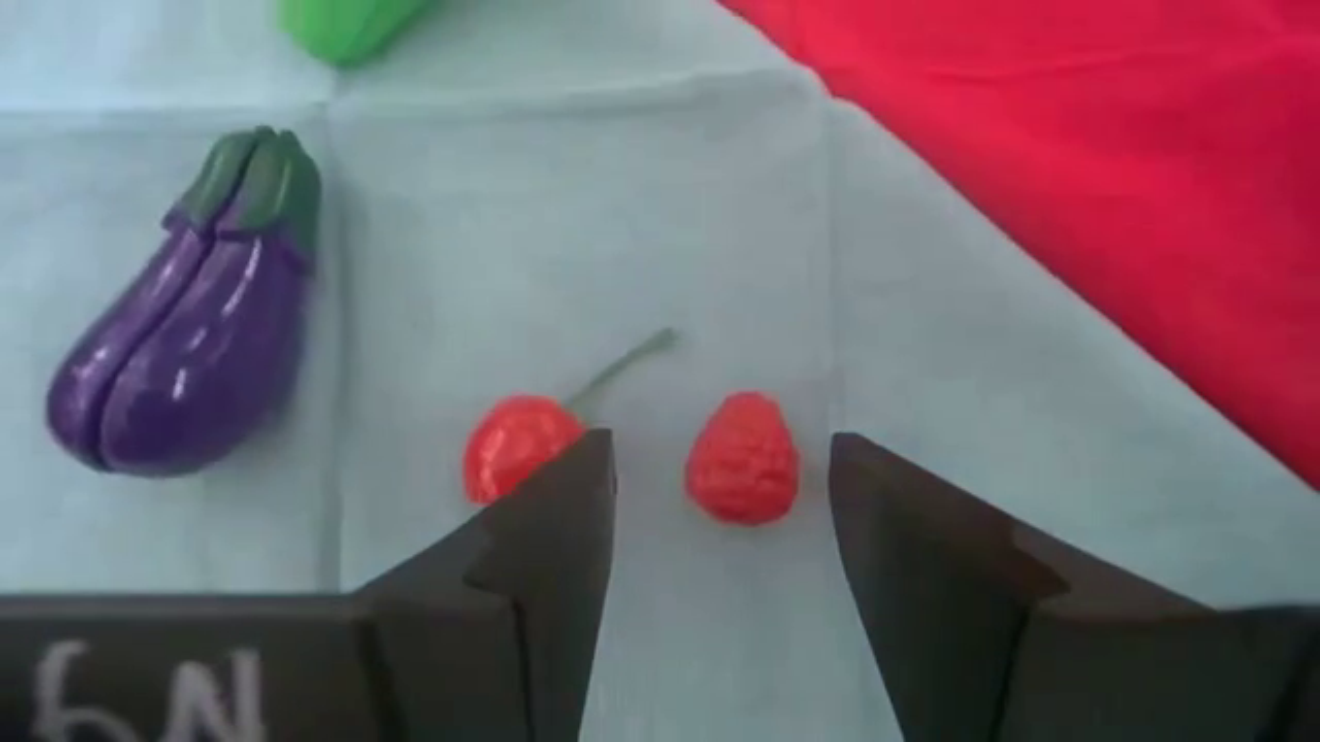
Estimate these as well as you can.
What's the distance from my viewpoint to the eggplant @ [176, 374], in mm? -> About 120mm.
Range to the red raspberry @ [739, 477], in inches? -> 5.1in from the camera.
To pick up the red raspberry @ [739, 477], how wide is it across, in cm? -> The red raspberry @ [739, 477]: about 2.2cm.
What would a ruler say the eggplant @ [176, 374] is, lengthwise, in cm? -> Probably 7.0cm.
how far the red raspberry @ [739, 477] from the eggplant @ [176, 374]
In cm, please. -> 10.5cm
